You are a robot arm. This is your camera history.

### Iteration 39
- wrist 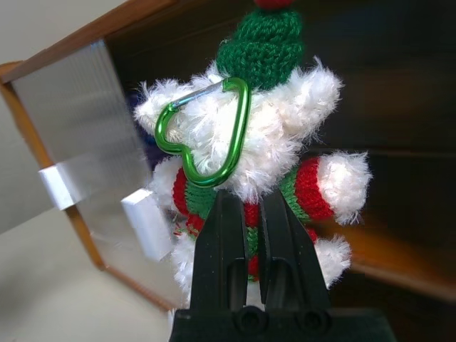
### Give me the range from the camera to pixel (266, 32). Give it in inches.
3.5

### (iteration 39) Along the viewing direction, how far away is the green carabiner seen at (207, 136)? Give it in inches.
3.7

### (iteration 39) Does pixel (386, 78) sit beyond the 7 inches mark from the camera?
no


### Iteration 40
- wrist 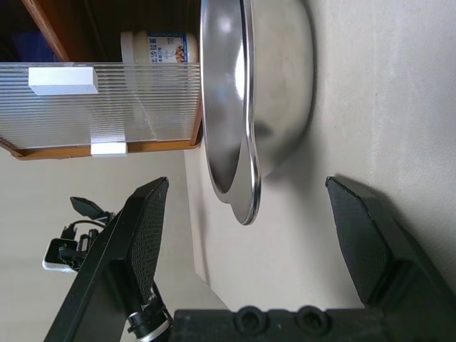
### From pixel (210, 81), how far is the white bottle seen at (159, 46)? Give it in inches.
8.4

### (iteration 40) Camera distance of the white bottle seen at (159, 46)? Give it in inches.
15.8


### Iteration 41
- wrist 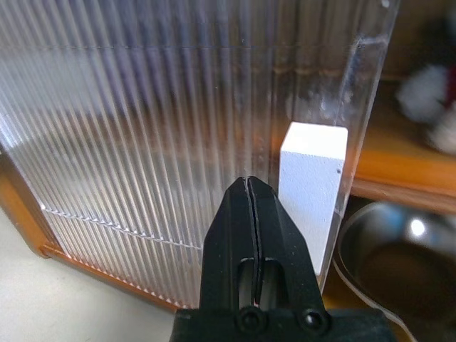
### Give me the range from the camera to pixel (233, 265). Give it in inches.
2.7

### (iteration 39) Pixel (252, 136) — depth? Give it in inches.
3.5

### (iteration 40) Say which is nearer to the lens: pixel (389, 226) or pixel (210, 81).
pixel (389, 226)

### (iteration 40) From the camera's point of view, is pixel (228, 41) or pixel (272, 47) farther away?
pixel (228, 41)

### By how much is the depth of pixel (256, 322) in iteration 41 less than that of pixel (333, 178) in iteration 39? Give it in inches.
1.6

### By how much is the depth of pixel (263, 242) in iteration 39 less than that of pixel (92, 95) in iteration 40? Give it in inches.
10.2

